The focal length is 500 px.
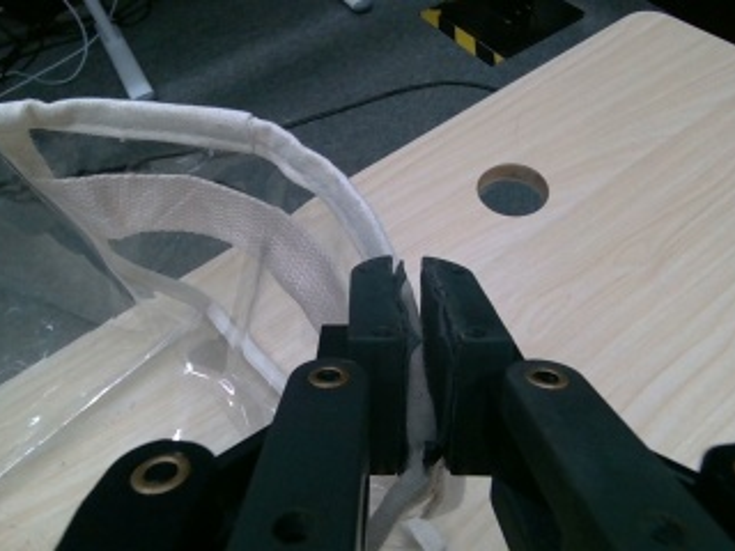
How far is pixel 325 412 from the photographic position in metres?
0.065

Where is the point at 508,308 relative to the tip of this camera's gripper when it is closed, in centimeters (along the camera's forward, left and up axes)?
(19.4, -7.8, -1.3)

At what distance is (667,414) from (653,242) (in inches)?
4.51

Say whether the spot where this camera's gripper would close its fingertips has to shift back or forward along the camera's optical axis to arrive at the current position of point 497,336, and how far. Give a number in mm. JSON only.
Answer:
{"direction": "back", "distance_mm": 32}

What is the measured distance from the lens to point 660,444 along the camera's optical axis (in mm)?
257

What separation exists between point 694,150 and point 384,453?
38.3 cm

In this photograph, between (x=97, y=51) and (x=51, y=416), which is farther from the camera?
(x=97, y=51)

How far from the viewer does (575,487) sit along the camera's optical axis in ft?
0.172

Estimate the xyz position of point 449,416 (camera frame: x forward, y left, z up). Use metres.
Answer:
(0.083, -0.014, -0.024)

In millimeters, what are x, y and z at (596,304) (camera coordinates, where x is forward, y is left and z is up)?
(303, -139, -18)

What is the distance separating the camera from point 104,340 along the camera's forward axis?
1.060 feet

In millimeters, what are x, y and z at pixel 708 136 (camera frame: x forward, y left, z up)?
(366, -251, 102)

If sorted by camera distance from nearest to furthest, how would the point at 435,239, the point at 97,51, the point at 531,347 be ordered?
1. the point at 531,347
2. the point at 435,239
3. the point at 97,51

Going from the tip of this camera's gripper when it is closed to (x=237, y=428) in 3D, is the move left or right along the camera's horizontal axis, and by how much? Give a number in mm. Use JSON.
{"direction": "left", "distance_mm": 83}

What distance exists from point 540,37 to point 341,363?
1.570m

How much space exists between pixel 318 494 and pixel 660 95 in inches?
17.62

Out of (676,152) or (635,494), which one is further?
(676,152)

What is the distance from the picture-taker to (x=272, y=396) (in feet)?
0.951

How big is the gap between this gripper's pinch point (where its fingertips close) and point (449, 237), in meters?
0.234

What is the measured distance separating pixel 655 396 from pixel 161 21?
74.58 inches

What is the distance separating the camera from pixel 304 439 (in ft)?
0.197

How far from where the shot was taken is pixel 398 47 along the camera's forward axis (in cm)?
148.7

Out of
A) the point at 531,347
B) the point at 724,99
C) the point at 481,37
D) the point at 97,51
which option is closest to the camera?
the point at 531,347

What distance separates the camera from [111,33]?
1588mm

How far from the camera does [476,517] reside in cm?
24.8

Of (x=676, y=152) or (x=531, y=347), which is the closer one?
(x=531, y=347)

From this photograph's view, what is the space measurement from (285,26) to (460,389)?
175.0 cm
